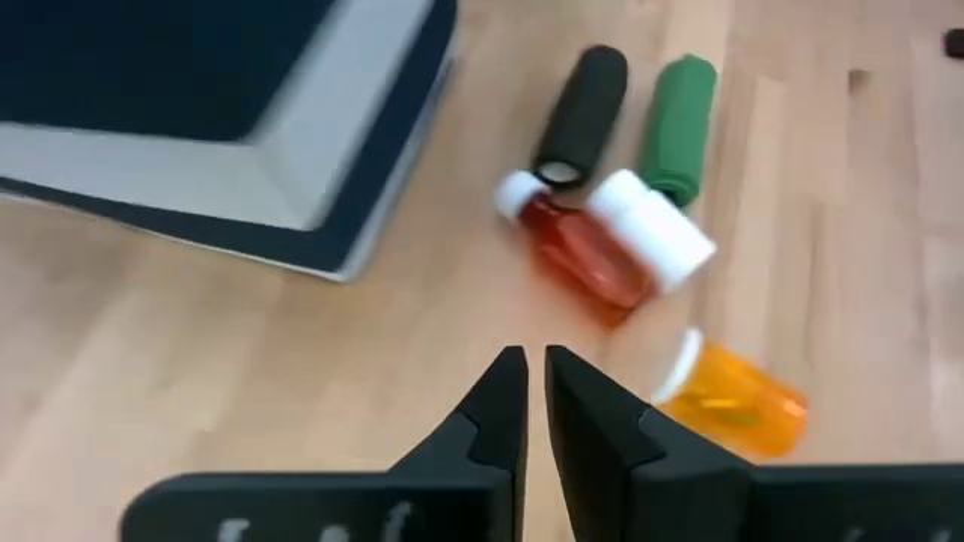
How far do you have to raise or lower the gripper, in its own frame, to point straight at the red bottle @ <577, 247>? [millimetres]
24 mm down
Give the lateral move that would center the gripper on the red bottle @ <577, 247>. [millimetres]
41 mm right
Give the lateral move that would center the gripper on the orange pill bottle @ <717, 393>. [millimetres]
107 mm right
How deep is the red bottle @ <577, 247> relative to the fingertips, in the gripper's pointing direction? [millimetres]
about 170 mm
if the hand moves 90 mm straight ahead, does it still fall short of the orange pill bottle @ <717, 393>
yes
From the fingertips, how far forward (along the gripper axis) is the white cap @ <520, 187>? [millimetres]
about 200 mm
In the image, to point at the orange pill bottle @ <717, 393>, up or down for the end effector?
down
